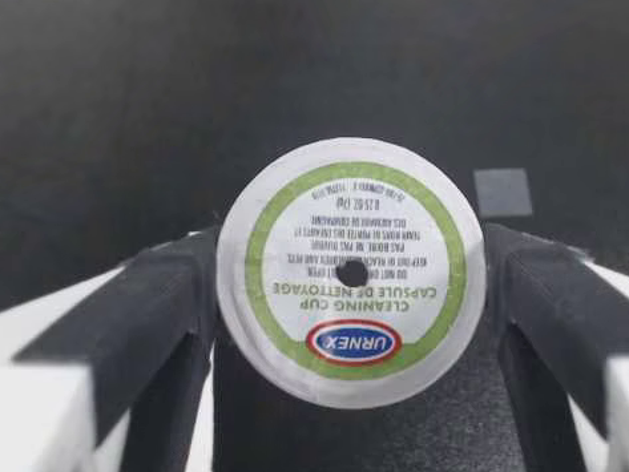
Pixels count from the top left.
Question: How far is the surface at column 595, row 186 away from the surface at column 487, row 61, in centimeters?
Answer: about 6.3 centimeters

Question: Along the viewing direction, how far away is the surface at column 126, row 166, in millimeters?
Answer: about 298 millimeters

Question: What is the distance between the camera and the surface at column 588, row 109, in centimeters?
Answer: about 30.7 centimeters

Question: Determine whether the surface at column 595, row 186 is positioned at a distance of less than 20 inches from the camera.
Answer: yes

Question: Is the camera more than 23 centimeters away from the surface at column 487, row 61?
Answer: yes

